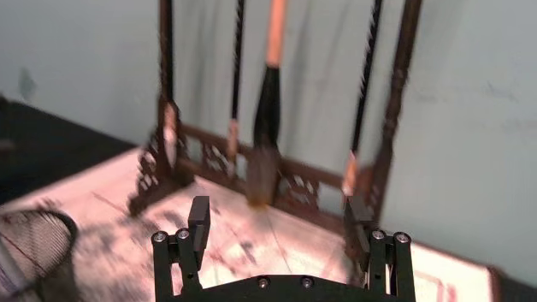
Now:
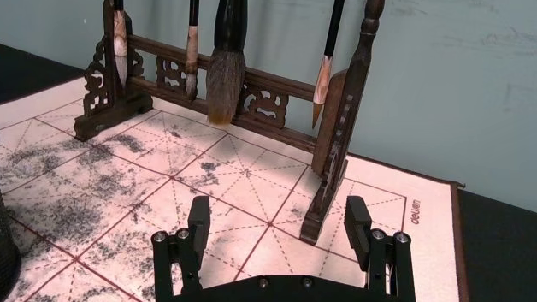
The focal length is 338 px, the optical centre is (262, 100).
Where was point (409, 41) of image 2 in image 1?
[434, 125]
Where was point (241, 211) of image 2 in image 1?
hidden
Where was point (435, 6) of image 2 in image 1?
[456, 94]
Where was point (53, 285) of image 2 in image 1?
out of view
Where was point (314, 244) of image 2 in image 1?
out of view
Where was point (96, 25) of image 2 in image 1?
[147, 104]
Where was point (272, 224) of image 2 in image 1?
out of view
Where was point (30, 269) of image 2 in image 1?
out of view
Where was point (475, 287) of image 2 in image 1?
out of view
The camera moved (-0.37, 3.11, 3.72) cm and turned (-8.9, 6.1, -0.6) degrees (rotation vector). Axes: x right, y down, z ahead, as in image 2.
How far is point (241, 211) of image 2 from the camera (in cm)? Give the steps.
Match in image 1: hidden, so can't triangulate
Estimated depth ≈ 28.4 cm
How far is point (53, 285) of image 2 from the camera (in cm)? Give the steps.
Match in image 1: out of view, so can't triangulate
Estimated depth ≈ 20.9 cm
